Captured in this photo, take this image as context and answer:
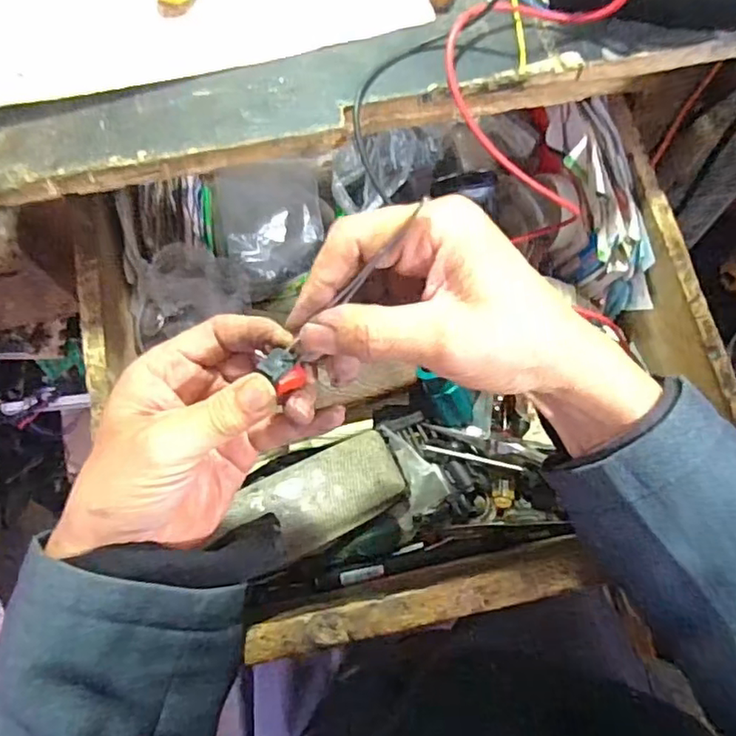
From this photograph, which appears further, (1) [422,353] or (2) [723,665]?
(2) [723,665]

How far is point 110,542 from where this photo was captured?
27.4 cm

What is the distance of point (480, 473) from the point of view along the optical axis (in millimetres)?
439

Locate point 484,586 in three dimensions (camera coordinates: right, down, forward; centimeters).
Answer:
(6.4, 11.9, 33.9)

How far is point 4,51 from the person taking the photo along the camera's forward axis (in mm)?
321

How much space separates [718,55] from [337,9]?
22.7cm

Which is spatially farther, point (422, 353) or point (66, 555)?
point (66, 555)

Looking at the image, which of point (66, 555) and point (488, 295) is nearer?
point (488, 295)

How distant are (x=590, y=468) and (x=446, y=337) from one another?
0.335 ft

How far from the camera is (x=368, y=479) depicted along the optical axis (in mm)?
417

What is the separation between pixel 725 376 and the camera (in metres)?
0.37

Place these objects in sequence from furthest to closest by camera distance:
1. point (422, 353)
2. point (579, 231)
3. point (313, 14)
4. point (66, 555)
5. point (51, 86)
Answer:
point (579, 231) > point (313, 14) > point (51, 86) > point (66, 555) > point (422, 353)

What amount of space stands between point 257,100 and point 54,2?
14.5cm

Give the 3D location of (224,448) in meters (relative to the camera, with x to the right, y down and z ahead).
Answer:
(-0.074, 0.041, 0.309)

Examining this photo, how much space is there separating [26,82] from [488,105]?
281 millimetres

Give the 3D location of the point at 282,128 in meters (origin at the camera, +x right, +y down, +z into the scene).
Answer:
(-0.046, -0.130, 0.312)

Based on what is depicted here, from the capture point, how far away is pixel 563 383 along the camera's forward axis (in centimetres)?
26.0

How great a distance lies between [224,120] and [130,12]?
102mm

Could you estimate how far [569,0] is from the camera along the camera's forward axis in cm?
32.9

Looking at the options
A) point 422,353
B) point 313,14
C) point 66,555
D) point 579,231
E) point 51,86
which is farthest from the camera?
point 579,231

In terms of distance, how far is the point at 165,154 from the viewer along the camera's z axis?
0.31 meters

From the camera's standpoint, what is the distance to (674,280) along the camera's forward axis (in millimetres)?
386

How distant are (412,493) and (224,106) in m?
0.29
